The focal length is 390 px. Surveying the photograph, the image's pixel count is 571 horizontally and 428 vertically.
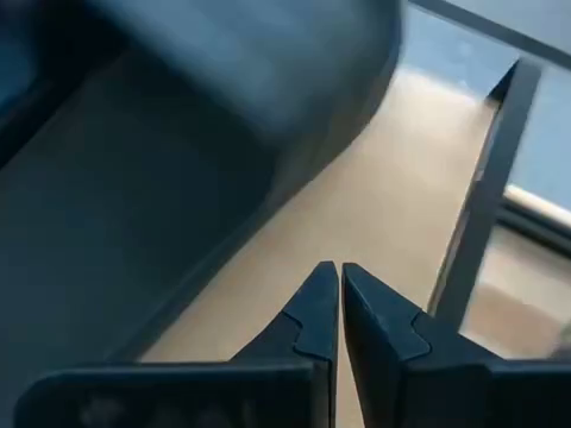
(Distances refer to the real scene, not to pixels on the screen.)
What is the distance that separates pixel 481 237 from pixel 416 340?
130mm

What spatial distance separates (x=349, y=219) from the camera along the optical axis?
177 millimetres

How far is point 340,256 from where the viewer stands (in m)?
0.173

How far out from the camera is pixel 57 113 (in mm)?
153

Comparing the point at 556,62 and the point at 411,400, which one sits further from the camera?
the point at 556,62

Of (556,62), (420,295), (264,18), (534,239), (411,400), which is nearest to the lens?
(411,400)

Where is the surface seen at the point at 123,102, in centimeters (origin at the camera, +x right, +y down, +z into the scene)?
(-6.2, -4.3, 15.2)

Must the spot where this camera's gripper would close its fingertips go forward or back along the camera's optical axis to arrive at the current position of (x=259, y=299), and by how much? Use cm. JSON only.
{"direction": "forward", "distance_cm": 6.0}

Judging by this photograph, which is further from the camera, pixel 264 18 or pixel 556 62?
pixel 556 62

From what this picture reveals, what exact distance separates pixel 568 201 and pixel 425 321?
4.580ft

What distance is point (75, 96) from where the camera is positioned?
0.154m

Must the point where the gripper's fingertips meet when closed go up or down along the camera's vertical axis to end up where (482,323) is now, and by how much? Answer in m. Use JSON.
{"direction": "down", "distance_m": 0.070}

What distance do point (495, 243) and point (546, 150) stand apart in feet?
3.820

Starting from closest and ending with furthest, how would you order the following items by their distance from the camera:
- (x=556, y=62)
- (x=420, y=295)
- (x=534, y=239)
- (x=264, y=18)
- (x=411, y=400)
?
(x=411, y=400) → (x=264, y=18) → (x=420, y=295) → (x=534, y=239) → (x=556, y=62)

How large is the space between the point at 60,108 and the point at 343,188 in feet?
0.396

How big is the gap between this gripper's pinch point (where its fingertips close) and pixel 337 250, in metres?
0.066

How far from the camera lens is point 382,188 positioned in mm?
181

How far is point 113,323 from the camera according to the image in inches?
5.35

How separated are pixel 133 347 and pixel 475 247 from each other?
5.75 inches

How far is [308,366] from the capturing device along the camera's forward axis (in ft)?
0.116

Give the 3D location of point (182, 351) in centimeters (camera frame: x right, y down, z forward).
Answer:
(-4.1, 5.5, 15.7)

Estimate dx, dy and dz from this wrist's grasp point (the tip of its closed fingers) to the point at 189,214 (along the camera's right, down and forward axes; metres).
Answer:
(-0.052, -0.018, 0.036)

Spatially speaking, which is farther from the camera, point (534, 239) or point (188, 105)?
point (534, 239)

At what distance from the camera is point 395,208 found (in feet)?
0.583

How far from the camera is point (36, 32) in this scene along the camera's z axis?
0.502ft

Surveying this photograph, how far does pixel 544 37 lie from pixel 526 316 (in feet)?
5.143

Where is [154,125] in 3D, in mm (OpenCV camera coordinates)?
(-49, -33, 150)
